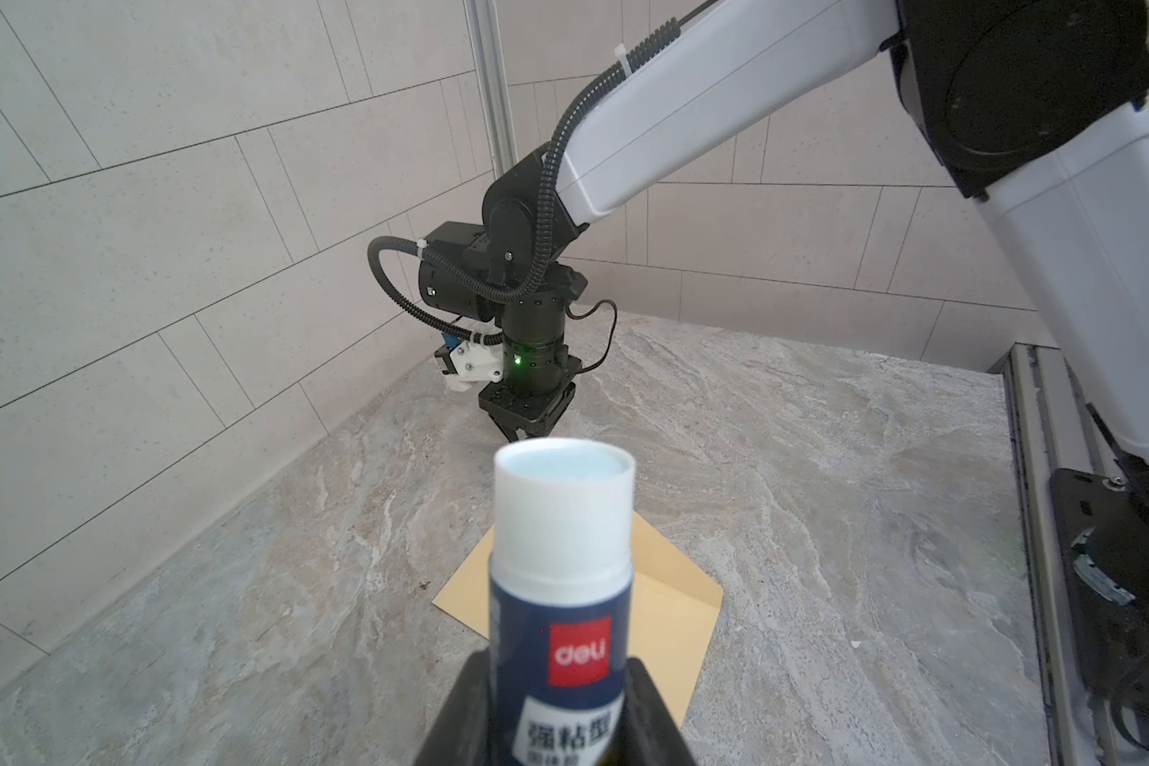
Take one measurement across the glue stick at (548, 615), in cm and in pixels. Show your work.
Real size ≈ 2.2 cm
Opposite edges: (490, 615), (628, 617)
Apparent size = √((628 − 490)² + (617 − 615)²) = 138 px
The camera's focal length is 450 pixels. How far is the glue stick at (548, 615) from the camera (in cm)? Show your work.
Depth = focal length × real size / apparent size = 450 × 2.2 / 138 = 7.2 cm
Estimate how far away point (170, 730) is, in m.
0.36
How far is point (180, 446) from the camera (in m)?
0.50
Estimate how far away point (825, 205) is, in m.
0.58
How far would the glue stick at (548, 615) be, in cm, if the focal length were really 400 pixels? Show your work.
Depth = focal length × real size / apparent size = 400 × 2.2 / 138 = 6.4 cm
